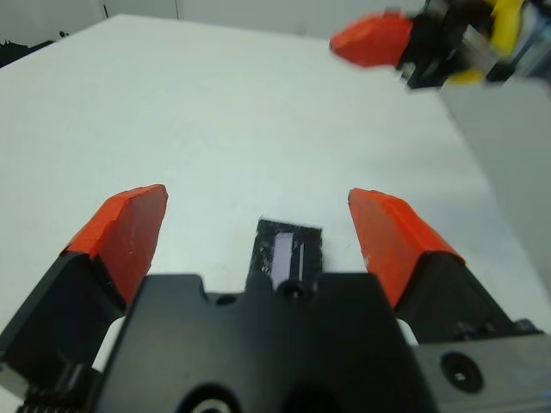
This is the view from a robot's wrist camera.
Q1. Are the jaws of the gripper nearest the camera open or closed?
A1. Open

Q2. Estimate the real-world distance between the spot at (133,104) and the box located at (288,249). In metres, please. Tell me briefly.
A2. I get 0.340m.

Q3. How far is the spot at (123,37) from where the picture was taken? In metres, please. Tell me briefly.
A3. Maybe 0.596m.

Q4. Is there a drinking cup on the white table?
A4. No

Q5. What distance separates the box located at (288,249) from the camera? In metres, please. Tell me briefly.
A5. 0.203m.

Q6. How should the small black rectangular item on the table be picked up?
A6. Gently grip it by its sides

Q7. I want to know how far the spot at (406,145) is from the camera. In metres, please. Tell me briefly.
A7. Somewhere near 0.378m.

